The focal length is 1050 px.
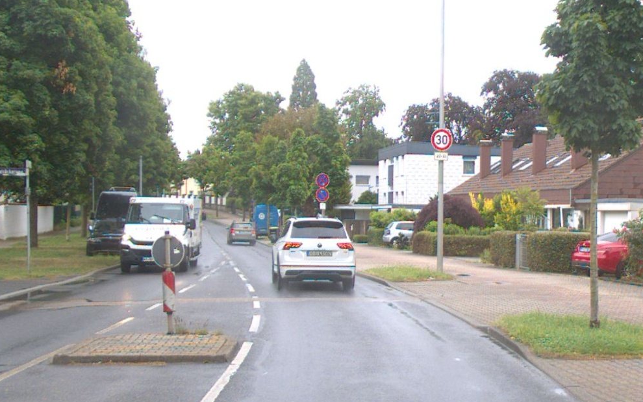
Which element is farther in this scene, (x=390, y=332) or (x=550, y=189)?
(x=550, y=189)

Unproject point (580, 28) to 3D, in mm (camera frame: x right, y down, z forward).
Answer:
(3475, -2223, 13881)

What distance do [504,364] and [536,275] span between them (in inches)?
688

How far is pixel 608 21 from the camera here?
1473 cm

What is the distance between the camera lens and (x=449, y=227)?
50487 millimetres

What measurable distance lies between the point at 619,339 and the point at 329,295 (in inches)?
425

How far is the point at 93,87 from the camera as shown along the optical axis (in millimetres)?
33491

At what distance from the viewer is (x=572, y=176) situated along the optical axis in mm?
47483

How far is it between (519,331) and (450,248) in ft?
106

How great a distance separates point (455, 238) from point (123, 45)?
1626cm

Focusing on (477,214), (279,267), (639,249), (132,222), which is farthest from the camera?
(477,214)

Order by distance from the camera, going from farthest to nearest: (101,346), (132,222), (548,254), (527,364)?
(132,222), (548,254), (101,346), (527,364)

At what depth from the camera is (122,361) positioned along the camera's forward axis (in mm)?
12022

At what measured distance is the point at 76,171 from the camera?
3305cm

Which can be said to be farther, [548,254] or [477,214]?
[477,214]

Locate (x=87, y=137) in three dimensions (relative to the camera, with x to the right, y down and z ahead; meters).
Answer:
(-7.45, -1.93, 34.87)

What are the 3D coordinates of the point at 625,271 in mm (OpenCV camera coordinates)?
(7950, 1756, 26739)

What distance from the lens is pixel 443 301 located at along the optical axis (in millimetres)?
20822

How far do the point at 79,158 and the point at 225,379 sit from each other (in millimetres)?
23471

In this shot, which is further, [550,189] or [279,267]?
[550,189]

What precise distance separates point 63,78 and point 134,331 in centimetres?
1821

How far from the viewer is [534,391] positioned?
998 cm

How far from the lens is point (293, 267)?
937 inches
